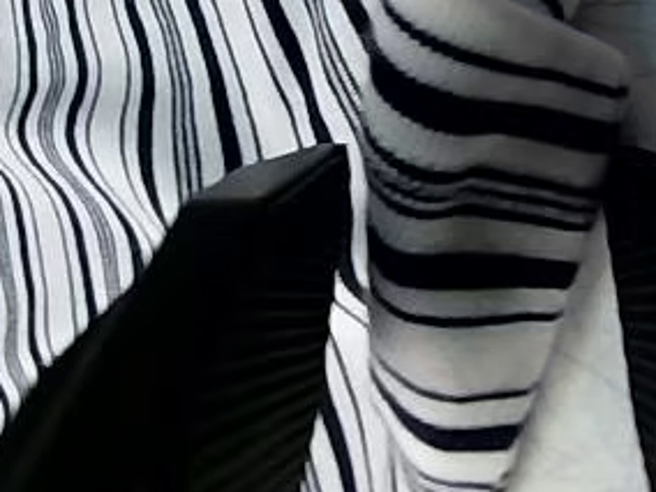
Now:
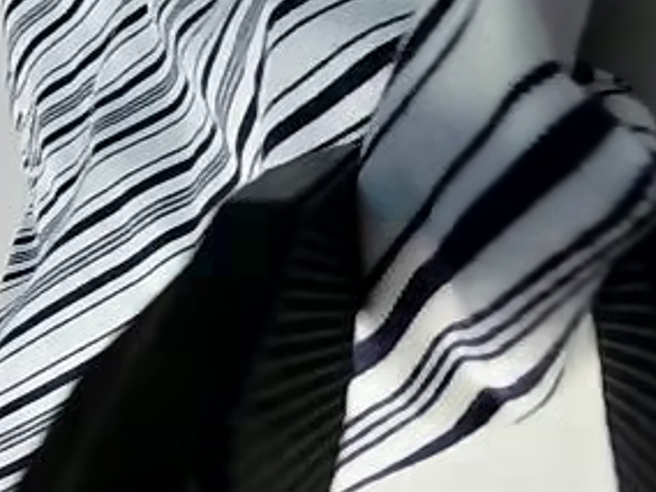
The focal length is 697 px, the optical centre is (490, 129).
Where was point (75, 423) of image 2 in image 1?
on the gripper
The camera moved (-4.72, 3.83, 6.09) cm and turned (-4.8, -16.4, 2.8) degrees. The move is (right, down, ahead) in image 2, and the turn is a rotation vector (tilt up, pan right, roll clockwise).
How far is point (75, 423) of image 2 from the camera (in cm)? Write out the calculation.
In image 1: it moves with the camera, so can't triangulate
Depth by eye ≈ 5.8 cm
